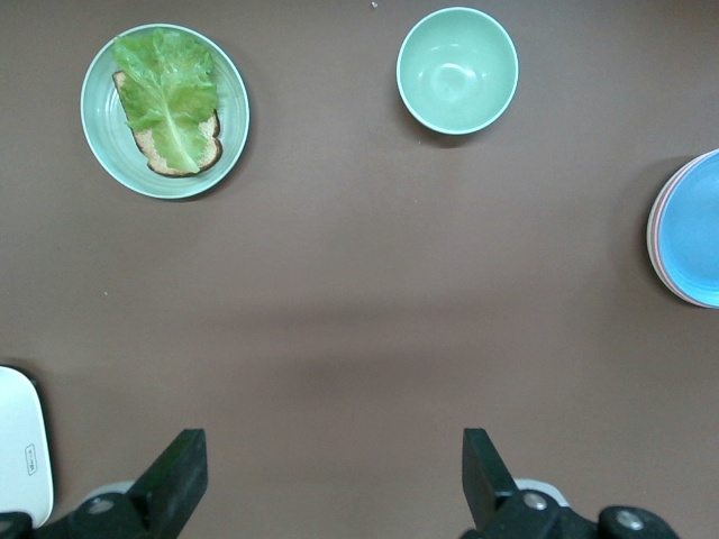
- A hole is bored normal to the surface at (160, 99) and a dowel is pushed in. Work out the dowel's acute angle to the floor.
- about 82°
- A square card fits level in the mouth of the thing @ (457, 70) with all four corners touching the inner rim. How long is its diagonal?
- about 12.5 cm
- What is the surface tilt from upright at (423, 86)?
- about 74°
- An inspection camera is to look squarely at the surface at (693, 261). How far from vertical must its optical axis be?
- about 8°
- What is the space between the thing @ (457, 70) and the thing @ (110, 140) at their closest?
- about 17.7 cm
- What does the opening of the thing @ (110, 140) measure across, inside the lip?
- about 19.1 cm
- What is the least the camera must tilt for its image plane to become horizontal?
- about 7°
